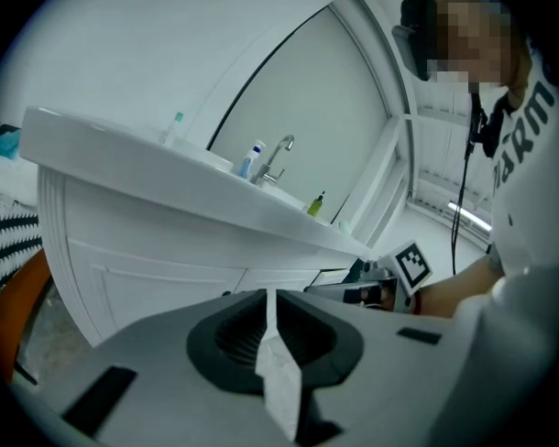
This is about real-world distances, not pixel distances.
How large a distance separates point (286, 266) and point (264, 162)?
2.367ft

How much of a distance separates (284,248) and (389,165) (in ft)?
8.957

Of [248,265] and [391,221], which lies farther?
[391,221]

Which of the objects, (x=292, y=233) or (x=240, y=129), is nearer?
(x=292, y=233)

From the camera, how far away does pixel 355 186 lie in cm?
158.8

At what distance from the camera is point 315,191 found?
1248 millimetres

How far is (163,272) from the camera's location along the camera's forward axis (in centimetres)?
16.1

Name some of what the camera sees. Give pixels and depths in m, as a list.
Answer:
- faucet (265, 170): 0.596 m
- small yellow-green bottle (315, 204): 0.853 m
- white bench (167, 171): 0.093 m

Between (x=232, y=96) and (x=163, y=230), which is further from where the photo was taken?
(x=232, y=96)

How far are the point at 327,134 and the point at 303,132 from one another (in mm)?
264

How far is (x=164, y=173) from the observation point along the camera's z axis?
0.092 meters

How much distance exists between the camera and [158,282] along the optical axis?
0.161 metres

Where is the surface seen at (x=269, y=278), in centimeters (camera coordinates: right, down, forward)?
(-2.2, 12.8, 31.1)

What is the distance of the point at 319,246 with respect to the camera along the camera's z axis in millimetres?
366

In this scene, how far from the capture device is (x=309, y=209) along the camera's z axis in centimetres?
86.7

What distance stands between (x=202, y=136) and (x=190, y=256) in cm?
51.6

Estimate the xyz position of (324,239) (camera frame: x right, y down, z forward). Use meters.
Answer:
(0.099, 0.035, 0.293)

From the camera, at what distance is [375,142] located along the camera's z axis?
1425 millimetres
